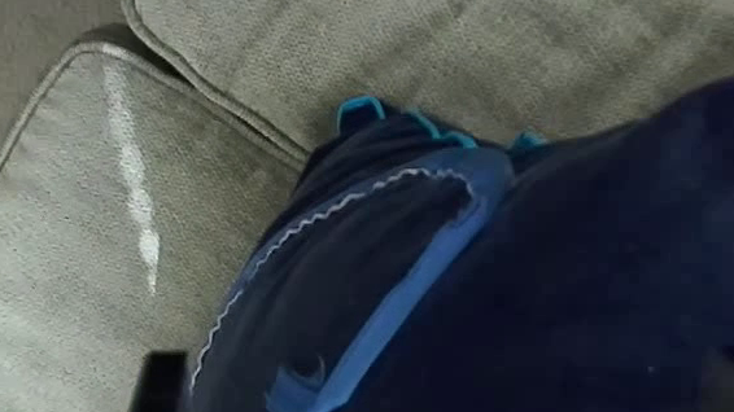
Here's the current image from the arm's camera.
Which is nearest the camera out of the surface at 53,296 and the surface at 595,321?
a: the surface at 53,296
b: the surface at 595,321
=> b
Give an estimate of the distance between the surface at 53,296 and the pillow at 603,305.
a: 464 millimeters
b: 290 millimeters
c: 744 millimeters
d: 181 millimeters
=> a
Tell me if the pillow at 603,305 is nearer to the camera than 500 millimeters.
a: Yes
b: No
=> a
